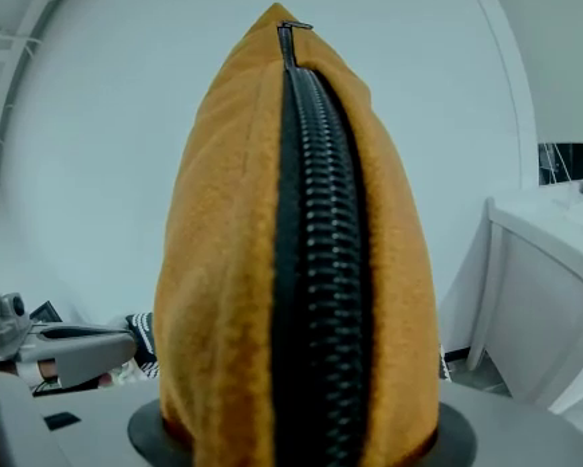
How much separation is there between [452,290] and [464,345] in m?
0.380

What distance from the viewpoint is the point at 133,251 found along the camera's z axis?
2.839 feet

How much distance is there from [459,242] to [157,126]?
111.2 cm

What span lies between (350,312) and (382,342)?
1.7 cm

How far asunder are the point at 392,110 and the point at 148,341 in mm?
1560

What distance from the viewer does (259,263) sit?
0.070 m

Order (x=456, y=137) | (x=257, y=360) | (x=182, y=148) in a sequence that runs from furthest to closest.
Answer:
(x=182, y=148), (x=456, y=137), (x=257, y=360)

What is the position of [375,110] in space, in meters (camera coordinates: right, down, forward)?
(0.225, -0.341, 0.499)

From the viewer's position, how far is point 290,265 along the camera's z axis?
2.95 inches

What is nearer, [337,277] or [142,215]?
[337,277]

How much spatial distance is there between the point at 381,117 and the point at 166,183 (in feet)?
2.437

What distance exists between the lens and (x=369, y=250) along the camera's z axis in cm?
7.7

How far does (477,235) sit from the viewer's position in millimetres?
534

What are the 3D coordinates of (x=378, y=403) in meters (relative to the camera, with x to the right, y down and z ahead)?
(0.032, 0.060, 0.054)

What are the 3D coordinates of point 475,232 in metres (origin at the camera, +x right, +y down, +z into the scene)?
(0.605, -0.023, 0.534)

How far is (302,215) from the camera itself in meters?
0.082

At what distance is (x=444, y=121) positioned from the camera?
46.4cm

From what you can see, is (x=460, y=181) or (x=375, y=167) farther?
(x=460, y=181)

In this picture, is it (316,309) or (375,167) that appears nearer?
(316,309)

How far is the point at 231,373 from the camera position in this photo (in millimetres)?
57

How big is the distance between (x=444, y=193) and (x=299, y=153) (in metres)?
0.634

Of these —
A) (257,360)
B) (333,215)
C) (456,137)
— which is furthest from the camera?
(456,137)

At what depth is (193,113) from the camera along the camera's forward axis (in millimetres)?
592
